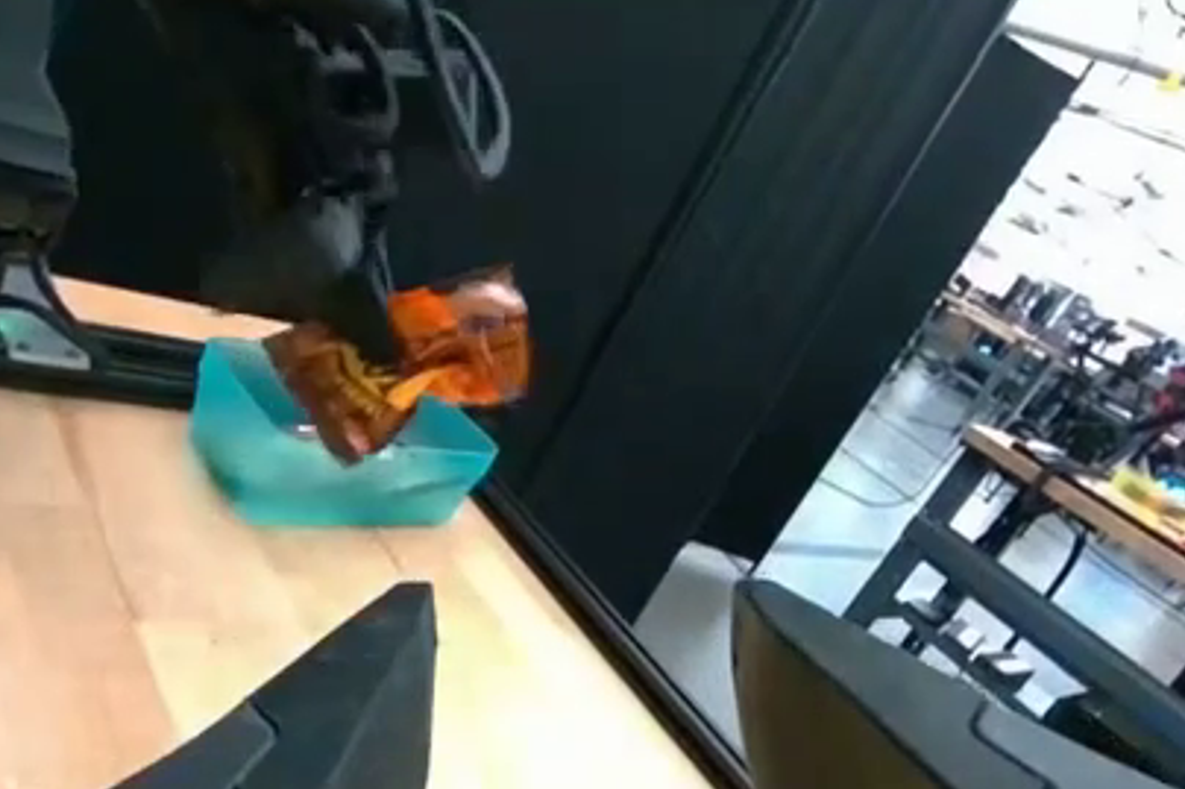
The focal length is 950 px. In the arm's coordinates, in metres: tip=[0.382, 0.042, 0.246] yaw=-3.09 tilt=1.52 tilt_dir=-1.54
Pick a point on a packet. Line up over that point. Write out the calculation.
Packet: pixel (420, 356)
Where the gripper would land: below the image
Error right in the image ≈ -0.010 m
Error up in the image ≈ 0.323 m
Image right, in the arm's axes = (cos(yaw), sin(yaw)) = (cos(-3.09), sin(-3.09)) = (-0.999, -0.052)
Image up, in the arm's axes = (-sin(yaw), cos(yaw)) = (0.052, -0.999)
Move = error right × image right + error up × image up = -0.010 × (-0.999, -0.052) + 0.323 × (0.052, -0.999) = (0.027, -0.322) m
Goal = tip + move = (0.382, 0.042) + (0.027, -0.322) = (0.409, -0.280) m
Distance to move = √(0.027² + (-0.322)²) = 0.323 m
Lined up before the move (within 0.02 m)? 0.323 ≥ 0.02, so no
